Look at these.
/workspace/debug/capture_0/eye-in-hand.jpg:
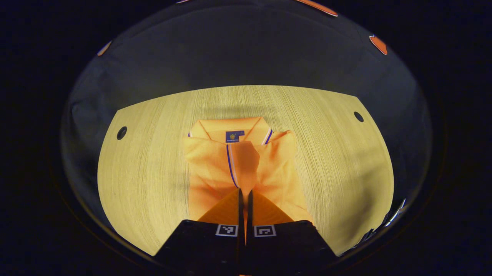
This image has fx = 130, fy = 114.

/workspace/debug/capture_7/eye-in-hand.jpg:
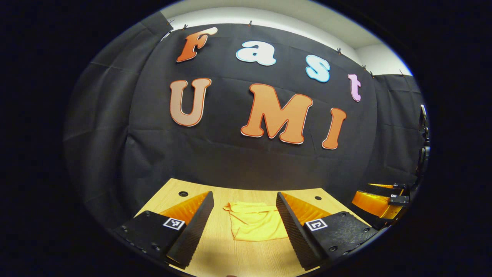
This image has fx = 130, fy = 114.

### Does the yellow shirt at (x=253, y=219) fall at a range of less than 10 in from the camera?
nope

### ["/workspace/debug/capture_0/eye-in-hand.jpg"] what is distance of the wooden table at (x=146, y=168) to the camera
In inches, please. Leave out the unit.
8.7

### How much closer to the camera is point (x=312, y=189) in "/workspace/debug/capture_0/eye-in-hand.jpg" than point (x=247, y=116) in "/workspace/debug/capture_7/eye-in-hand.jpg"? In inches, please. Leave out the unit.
16.3

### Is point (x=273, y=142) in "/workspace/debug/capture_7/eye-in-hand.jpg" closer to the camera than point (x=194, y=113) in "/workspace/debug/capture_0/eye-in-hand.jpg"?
nope

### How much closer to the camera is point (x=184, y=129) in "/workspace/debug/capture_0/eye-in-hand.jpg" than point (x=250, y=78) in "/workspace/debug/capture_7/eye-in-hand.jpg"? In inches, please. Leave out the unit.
11.3

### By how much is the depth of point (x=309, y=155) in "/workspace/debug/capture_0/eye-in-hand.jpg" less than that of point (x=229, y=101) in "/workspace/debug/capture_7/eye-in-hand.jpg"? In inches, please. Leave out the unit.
14.4

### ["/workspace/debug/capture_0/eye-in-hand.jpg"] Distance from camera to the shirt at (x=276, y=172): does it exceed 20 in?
nope

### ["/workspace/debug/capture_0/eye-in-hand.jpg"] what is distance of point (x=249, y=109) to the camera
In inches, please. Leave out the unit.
11.9

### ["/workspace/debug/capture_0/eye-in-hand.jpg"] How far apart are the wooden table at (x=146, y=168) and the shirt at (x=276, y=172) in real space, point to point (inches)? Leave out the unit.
11.7

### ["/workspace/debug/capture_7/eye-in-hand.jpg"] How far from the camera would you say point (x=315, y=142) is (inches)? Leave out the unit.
24.7

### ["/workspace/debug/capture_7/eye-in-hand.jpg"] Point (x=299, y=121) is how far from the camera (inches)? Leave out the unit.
23.2

